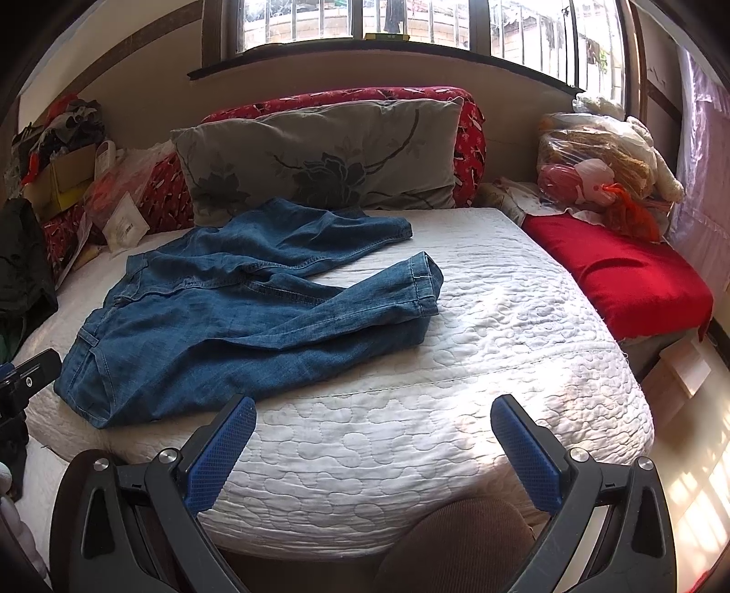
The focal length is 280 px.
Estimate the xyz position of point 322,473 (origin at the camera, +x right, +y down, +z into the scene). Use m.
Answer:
(-0.039, 0.129, 0.197)

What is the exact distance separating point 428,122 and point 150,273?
1.968ft

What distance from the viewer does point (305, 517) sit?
0.590ft

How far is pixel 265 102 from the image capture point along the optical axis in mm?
510

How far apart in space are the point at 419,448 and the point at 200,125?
2.334ft

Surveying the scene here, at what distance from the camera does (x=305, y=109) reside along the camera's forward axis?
0.48 m

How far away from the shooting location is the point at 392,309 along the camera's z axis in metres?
0.26

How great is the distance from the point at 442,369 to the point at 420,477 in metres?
0.11

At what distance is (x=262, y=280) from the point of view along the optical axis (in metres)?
0.34

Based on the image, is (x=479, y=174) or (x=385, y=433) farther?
(x=479, y=174)

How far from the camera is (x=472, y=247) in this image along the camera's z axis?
1.453ft

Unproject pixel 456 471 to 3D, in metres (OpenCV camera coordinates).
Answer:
(0.069, 0.129, 0.194)

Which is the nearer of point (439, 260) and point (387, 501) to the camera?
point (387, 501)

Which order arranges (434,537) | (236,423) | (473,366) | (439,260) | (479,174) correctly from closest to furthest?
(236,423)
(434,537)
(473,366)
(439,260)
(479,174)

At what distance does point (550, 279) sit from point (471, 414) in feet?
0.93

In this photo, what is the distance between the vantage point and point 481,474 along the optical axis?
0.626 ft

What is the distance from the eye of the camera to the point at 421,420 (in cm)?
22.4

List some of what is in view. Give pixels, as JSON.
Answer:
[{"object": "red cushion", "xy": [625, 278]}]
